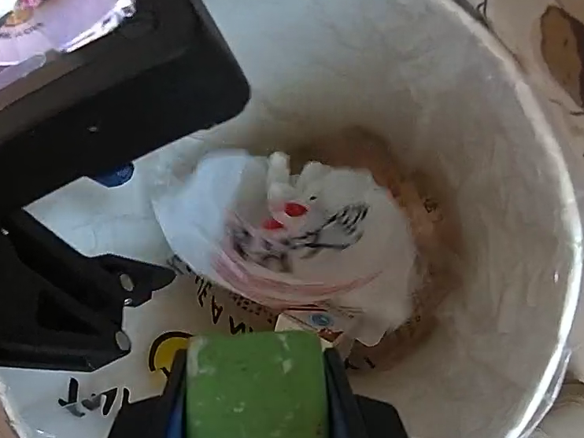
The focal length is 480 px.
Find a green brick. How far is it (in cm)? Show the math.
Pixel: (258, 420)
Endpoints: (185, 408), (326, 402)
Size in the image = sqrt((326 - 185)**2 + (408 - 402)**2) = 141 px
Actual size ~ 2.9 cm
Distance = focal length * actual size / size in the image = 480 * 2.9 / 141 = 9.9 cm
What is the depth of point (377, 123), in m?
0.292
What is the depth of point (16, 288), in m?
0.114
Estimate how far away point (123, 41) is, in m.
0.076
